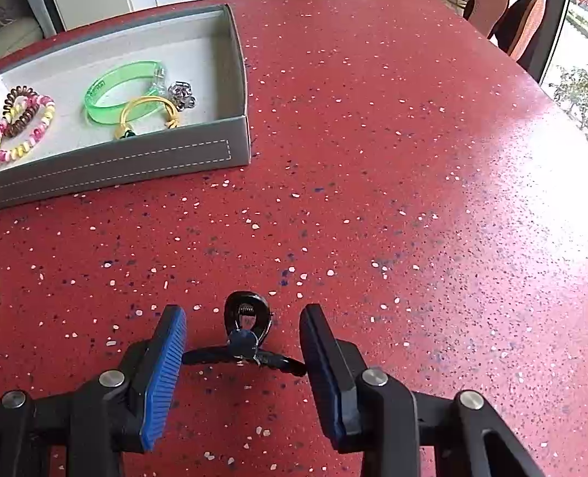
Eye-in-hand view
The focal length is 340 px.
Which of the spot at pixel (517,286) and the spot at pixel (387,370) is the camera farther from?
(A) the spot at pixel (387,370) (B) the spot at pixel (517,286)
B

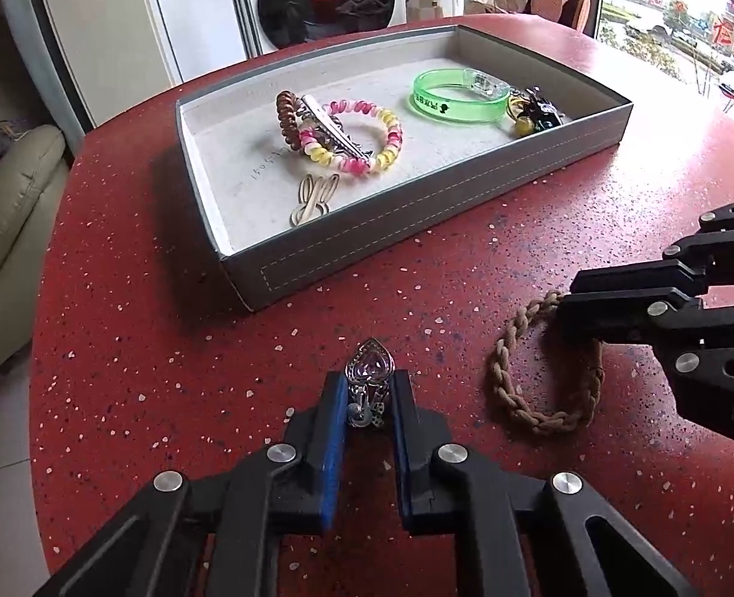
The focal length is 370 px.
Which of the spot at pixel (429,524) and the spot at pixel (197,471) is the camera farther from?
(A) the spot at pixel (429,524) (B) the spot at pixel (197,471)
B

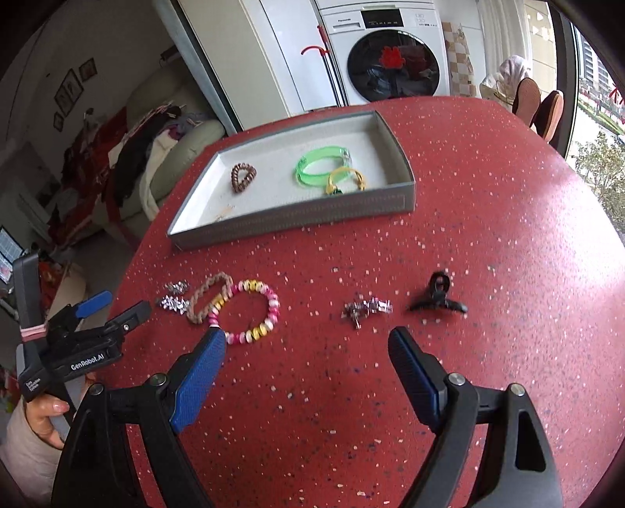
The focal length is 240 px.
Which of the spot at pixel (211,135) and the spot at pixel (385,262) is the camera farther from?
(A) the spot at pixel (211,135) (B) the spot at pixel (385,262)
A

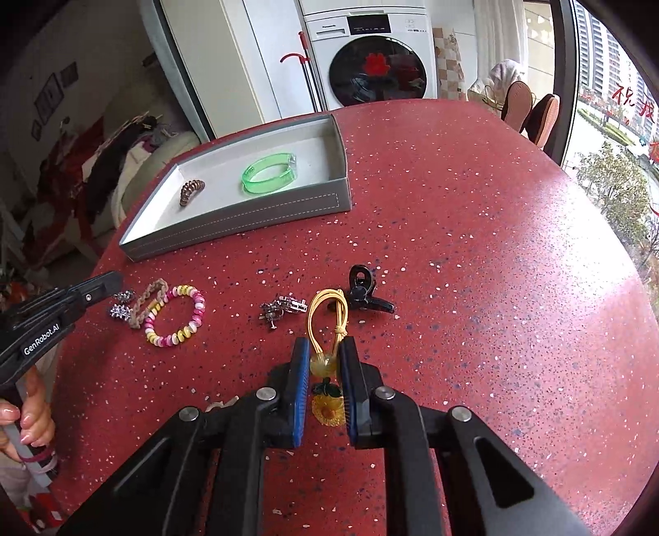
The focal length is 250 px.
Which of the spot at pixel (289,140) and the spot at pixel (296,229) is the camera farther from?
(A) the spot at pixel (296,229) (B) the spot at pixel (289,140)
B

